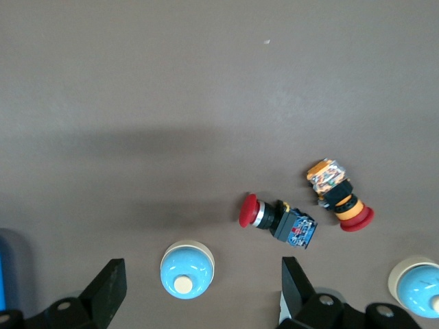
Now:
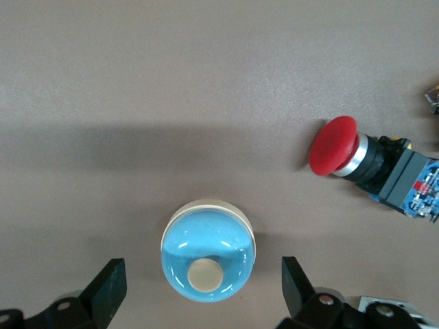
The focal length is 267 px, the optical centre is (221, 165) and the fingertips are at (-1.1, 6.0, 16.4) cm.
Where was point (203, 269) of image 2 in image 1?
[182, 281]
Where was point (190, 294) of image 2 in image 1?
[175, 294]
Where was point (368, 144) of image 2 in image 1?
[264, 208]
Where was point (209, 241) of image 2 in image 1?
[185, 266]
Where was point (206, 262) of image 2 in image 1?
[183, 277]
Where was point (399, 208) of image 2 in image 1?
[286, 242]
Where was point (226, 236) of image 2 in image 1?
[195, 263]
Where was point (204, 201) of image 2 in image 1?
[183, 241]
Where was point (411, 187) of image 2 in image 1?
[290, 231]
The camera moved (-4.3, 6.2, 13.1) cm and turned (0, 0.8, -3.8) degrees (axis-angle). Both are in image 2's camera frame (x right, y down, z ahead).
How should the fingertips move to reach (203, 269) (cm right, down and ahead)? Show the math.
Same point in image 1: (182, 281)
Lens distortion: small
Without the rotation = (182, 281) rotated by (0, -0.8, 3.8) degrees = (171, 278)
Disparity in x = 171 - 203 = -32 px
Pixels from centre = 171 - 221 = -50 px
Depth = (focal length × move right - pixels from centre × move ahead) / disparity = (267 × (-4.3) - (-50) × 13.1) / (-32) = (-1148.1 - (-655)) / (-32) = -493.1 / (-32) = 15.4 cm
Right of the camera = (x - centre x) × depth / focal length = (203 - 221) × 15.4 / 267 = -1.0 cm
Down from the camera = (y - centre y) × depth / focal length = (269 - 165) × 15.4 / 267 = 6.0 cm
From the fingertips = (right, down, depth) - fingertips = (-1.0, 6.0, 15.4) - (-1.1, 6.0, 16.4) = (0.1, 0.0, -1.0) cm
Between the fingers? yes
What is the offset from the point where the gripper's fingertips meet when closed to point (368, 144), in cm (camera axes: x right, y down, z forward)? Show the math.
Same point in image 1: (264, 208)
Lens distortion: small
Without the rotation = (264, 208) rotated by (0, -0.8, 3.8) degrees = (257, 211)
Disparity in x = 257 - 368 = -111 px
Pixels from centre = 257 - 221 = 36 px
Depth = (focal length × move right - pixels from centre × move ahead) / disparity = (267 × (-4.3) - 36 × 13.1) / (-111) = (-1148.1 - 471.6) / (-111) = -1619.7 / (-111) = 14.6 cm
Right of the camera = (x - centre x) × depth / focal length = (368 - 221) × 14.6 / 267 = 8.0 cm
Down from the camera = (y - centre y) × depth / focal length = (144 - 165) × 14.6 / 267 = -1.1 cm
From the fingertips = (right, down, depth) - fingertips = (8.0, -1.1, 14.6) - (-1.1, 6.0, 16.4) = (9.1, -7.1, -1.8) cm
Between the fingers? no
